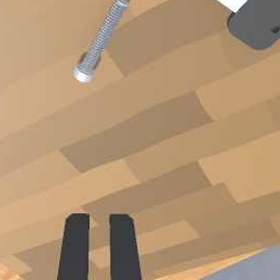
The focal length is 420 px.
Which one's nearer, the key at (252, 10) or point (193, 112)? the key at (252, 10)
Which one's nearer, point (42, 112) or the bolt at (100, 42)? the bolt at (100, 42)
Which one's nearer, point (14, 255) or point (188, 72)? point (188, 72)
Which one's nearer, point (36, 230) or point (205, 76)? point (205, 76)
